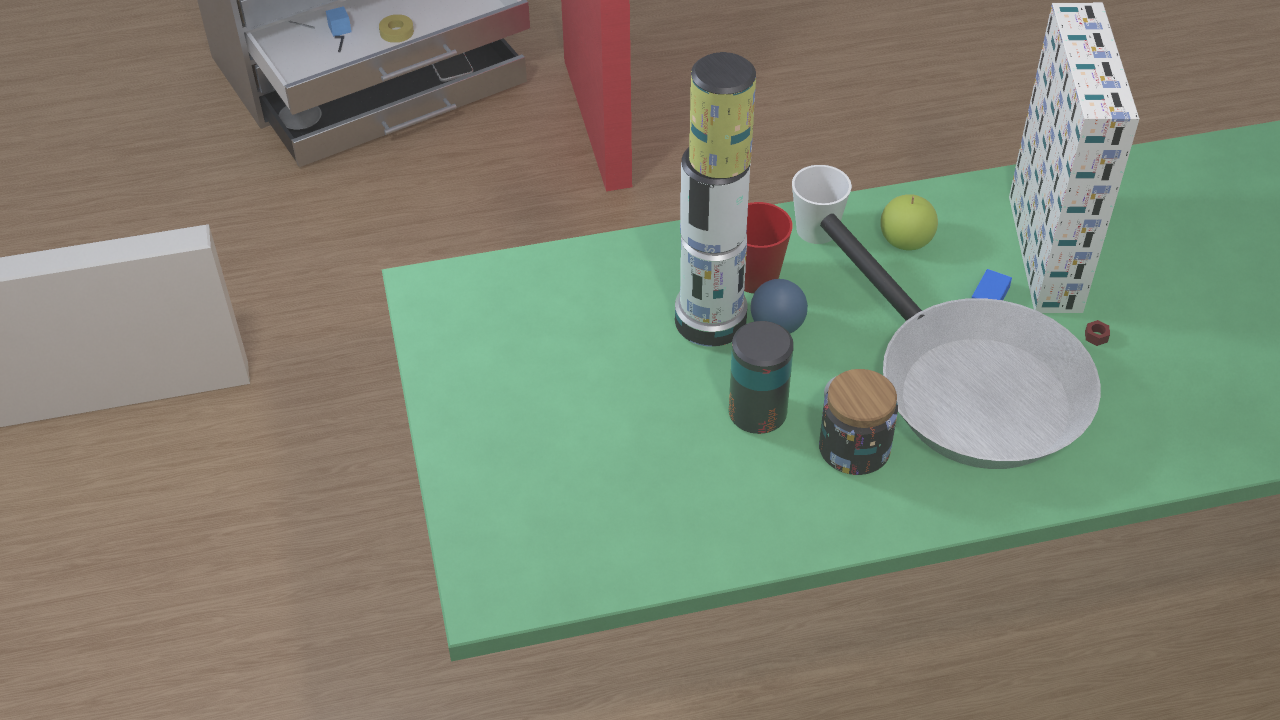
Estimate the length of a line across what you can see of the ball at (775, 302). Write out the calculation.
True span ≈ 6.3 cm
Edge pixels: (754, 295), (806, 312)
Apparent span = sqrt((806 - 754)^2 + (312 - 295)^2) = 55 px
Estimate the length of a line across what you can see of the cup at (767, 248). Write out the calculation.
True span ≈ 9.3 cm
Edge pixels: (766, 281), (770, 204)
Apparent span = sqrt((770 - 766)^2 + (281 - 204)^2) = 77 px
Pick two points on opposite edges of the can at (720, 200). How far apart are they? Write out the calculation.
True span ≈ 7.1 cm
Edge pixels: (681, 199), (747, 201)
Apparent span = sqrt((747 - 681)^2 + (201 - 199)^2) = 66 px
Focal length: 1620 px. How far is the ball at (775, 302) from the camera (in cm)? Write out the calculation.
Distance from the camera = focal length * true span / apparent span = 1620 * 6.3 / 55 = 185.6 cm
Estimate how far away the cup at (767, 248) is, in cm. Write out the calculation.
Distance from the camera = focal length * true span / apparent span = 1620 * 9.3 / 77 = 195.7 cm
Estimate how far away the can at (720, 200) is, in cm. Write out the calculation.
Distance from the camera = focal length * true span / apparent span = 1620 * 7.1 / 66 = 174.3 cm
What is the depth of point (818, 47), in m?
3.570
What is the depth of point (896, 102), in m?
3.444
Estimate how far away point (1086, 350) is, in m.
1.829
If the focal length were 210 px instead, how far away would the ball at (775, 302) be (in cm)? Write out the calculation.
Distance from the camera = focal length * true span / apparent span = 210 * 6.3 / 55 = 24.1 cm
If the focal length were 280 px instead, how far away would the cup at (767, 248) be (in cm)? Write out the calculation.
Distance from the camera = focal length * true span / apparent span = 280 * 9.3 / 77 = 33.8 cm
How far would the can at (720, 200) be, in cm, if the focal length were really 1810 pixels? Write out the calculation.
Distance from the camera = focal length * true span / apparent span = 1810 * 7.1 / 66 = 194.7 cm
